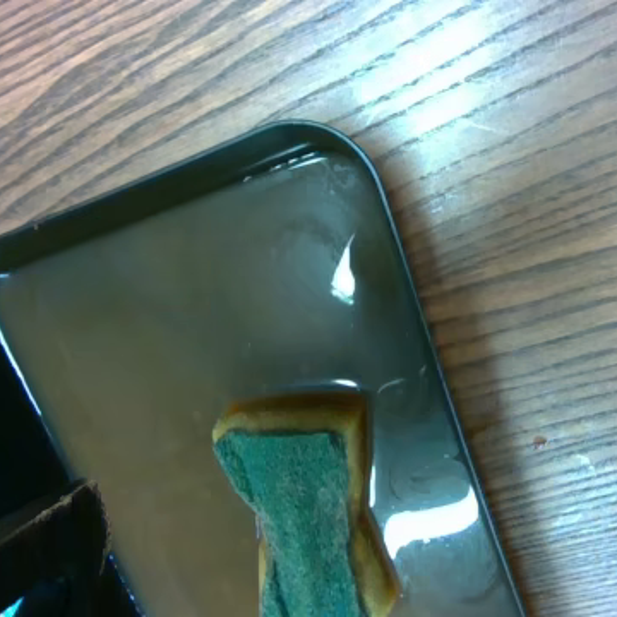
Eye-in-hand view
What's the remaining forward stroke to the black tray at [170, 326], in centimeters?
12.2 cm
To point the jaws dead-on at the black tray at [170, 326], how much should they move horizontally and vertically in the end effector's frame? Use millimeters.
left: 79 mm, down: 27 mm
